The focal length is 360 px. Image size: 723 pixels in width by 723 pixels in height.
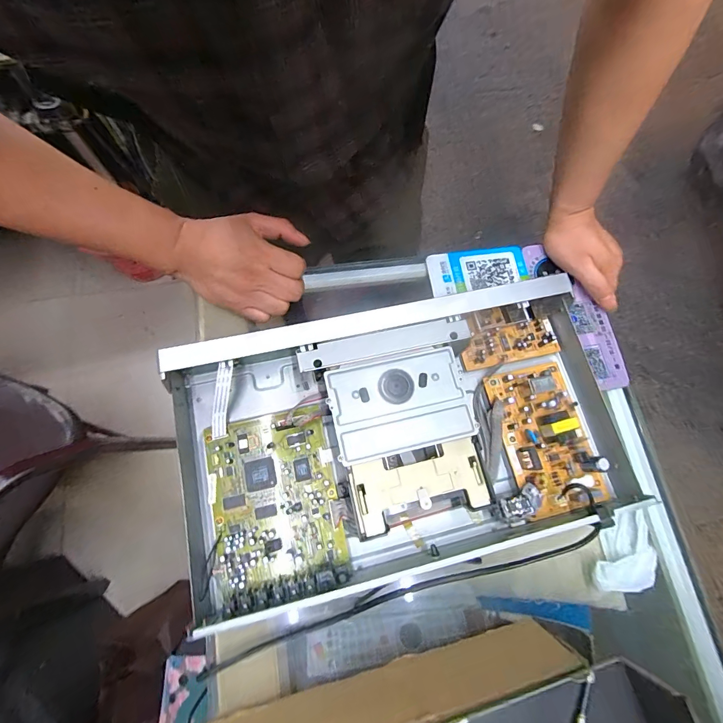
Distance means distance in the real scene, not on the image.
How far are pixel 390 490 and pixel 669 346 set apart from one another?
206.2cm

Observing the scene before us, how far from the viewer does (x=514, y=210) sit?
71.29 inches

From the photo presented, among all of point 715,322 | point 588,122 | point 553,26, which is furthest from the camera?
point 553,26

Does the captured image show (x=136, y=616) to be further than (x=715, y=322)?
No

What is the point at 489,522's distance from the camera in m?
0.37

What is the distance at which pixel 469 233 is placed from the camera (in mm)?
1809

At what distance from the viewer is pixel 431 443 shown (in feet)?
1.13

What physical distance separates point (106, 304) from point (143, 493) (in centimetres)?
79.8

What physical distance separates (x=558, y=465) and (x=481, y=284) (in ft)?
0.74

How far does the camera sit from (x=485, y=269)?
46.5 cm

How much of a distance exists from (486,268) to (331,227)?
254 millimetres

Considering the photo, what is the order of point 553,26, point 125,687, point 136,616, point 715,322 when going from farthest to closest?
point 553,26
point 715,322
point 136,616
point 125,687

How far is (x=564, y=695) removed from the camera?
0.27m

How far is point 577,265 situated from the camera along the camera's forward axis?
0.43 metres

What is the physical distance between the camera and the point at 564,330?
0.41m

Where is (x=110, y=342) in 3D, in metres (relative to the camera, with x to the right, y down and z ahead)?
(-1.008, -0.078, 1.461)

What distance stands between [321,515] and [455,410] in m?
0.17

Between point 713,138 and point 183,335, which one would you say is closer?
point 183,335

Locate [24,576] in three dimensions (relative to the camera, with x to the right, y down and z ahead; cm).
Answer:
(-96.0, 61.1, 103.7)

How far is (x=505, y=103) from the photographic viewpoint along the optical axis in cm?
195.2

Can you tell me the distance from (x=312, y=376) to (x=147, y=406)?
127.3 cm

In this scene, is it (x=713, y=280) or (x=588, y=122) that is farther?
(x=713, y=280)

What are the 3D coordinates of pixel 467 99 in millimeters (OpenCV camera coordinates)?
(592, -1464, 2032)
